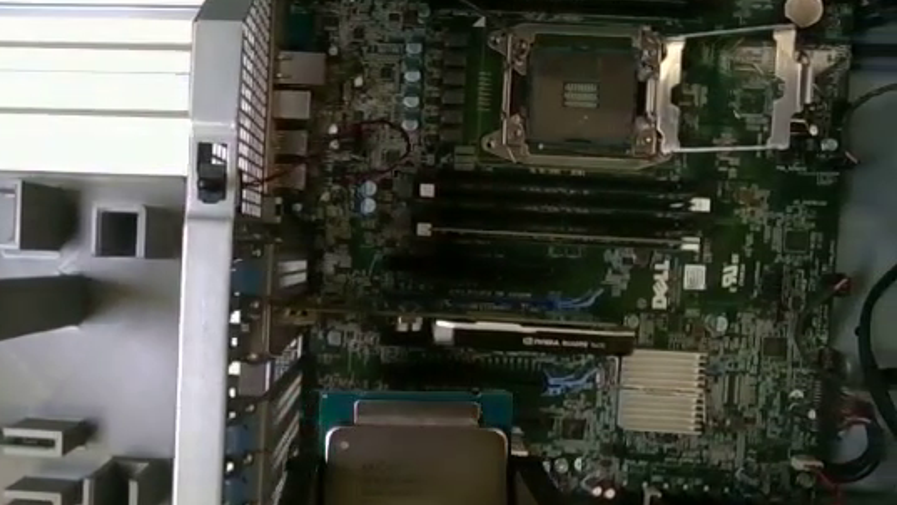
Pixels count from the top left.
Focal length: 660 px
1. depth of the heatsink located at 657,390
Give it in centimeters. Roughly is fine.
36
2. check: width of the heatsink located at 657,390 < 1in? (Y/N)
N
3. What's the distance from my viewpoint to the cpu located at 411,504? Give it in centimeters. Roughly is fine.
16
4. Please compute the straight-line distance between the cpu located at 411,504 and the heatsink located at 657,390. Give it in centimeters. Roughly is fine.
25
